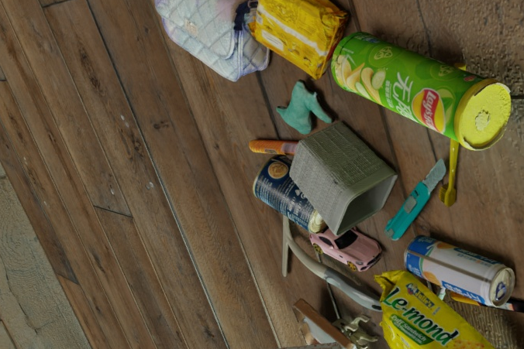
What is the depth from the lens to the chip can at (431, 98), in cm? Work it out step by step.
Edges: (331, 60), (507, 123)
Physical size across the line of sight ≈ 20.0 cm
Size in the image = √((507 − 331)² + (123 − 60)²) = 187 px
Focal length ≈ 710 px
Distance from the camera = focal length × physical size ÷ size in the image = 710 × 20.0 ÷ 187 = 75.9 cm
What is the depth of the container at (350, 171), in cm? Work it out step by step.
Edges: (311, 133), (374, 215)
Physical size across the line of sight ≈ 13.7 cm
Size in the image = √((374 − 311)² + (215 − 133)²) = 103 px
Distance from the camera = focal length × physical size ÷ size in the image = 710 × 13.7 ÷ 103 = 94.4 cm
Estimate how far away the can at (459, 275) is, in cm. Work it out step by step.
Edges: (406, 249), (513, 291)
Physical size across the line of sight ≈ 14.1 cm
Size in the image = √((513 − 406)² + (291 − 249)²) = 115 px
Distance from the camera = focal length × physical size ÷ size in the image = 710 × 14.1 ÷ 115 = 87.1 cm
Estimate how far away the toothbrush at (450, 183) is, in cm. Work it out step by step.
Edges: (462, 63), (446, 206)
Physical size across the line of sight ≈ 16.5 cm
Size in the image = √((462 − 446)² + (206 − 63)²) = 144 px
Distance from the camera = focal length × physical size ÷ size in the image = 710 × 16.5 ÷ 144 = 81.4 cm
